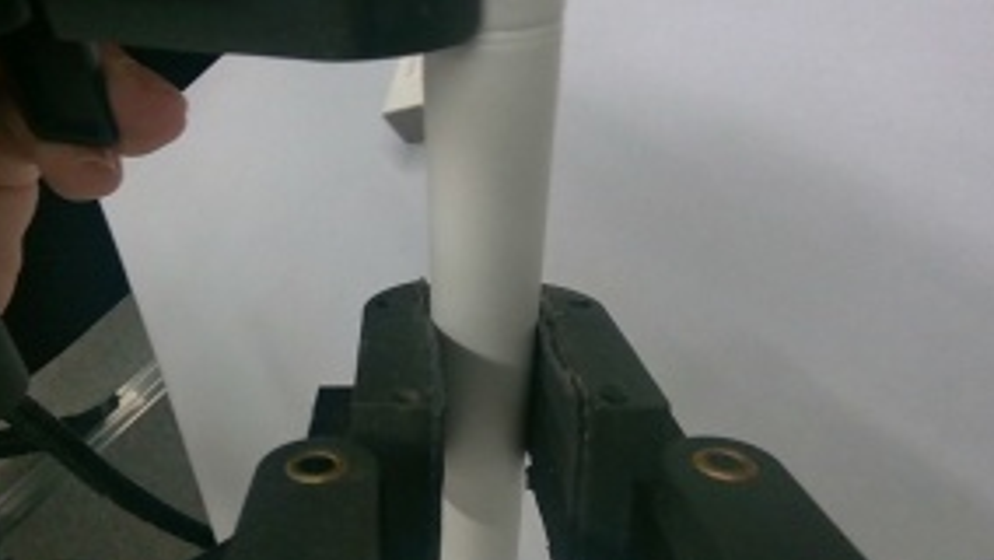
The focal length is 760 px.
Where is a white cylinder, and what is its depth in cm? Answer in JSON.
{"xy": [488, 78], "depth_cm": 6.8}
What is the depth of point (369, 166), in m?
0.278
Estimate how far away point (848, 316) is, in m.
0.162
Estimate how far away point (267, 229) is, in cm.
29.2
